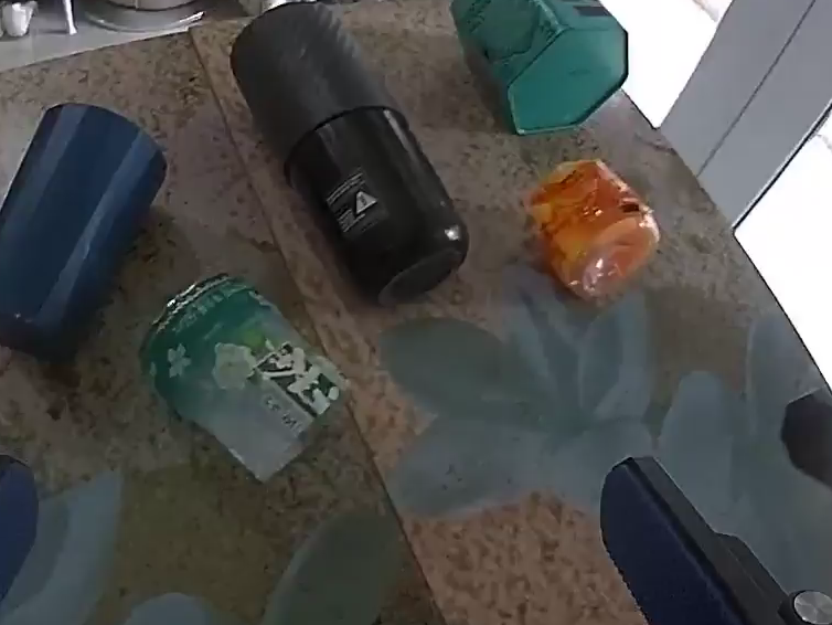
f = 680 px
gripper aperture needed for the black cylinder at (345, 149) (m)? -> approximately 0.069 m
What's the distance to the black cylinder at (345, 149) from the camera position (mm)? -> approximately 340 mm
